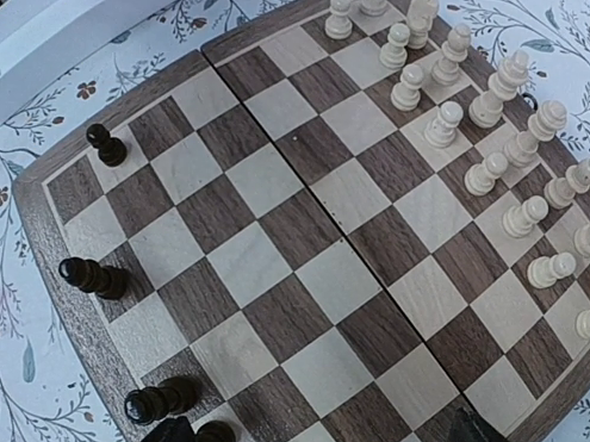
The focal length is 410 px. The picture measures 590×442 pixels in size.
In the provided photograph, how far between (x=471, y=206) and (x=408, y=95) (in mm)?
66

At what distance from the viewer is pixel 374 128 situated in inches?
8.10

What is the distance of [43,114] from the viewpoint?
0.25 m

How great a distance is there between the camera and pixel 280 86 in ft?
0.71

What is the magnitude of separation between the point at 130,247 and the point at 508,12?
319mm

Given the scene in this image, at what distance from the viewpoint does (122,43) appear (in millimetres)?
266

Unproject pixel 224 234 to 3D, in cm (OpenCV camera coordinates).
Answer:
(-3.3, 0.6, 19.1)

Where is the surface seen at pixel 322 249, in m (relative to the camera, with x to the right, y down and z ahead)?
(0.013, 0.013, 0.187)

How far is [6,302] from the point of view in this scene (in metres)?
0.21

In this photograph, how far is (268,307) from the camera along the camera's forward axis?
18.0cm

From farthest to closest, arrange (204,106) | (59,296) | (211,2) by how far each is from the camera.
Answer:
(211,2)
(204,106)
(59,296)

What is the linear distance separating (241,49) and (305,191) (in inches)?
3.90

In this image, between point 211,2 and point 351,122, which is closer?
point 351,122

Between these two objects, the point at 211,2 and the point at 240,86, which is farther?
the point at 211,2

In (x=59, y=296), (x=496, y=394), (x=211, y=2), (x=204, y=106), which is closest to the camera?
(x=496, y=394)

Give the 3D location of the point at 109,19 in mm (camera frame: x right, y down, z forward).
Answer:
(-135, -145, 249)

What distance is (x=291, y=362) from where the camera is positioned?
17.2cm

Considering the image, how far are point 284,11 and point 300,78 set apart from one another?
0.187 feet

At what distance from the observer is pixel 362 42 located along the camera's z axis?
0.737 feet

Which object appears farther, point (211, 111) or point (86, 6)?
point (86, 6)

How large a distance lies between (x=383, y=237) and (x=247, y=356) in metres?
0.08

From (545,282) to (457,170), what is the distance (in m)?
0.07

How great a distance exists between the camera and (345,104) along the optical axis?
211 millimetres
